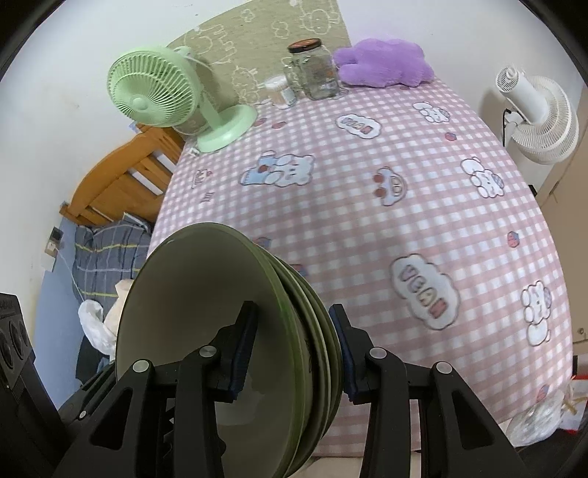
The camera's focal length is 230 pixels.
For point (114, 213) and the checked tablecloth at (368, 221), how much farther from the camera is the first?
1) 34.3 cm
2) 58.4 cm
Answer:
2
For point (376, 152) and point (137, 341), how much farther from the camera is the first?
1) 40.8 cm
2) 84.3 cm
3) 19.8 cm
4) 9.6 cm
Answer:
3
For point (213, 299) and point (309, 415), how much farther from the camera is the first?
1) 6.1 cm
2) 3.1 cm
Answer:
1
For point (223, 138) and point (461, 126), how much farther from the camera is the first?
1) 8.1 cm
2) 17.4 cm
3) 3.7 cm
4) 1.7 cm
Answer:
2
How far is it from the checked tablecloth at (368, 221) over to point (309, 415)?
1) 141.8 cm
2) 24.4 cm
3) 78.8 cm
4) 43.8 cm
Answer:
2
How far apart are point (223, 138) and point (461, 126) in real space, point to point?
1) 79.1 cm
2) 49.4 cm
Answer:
2
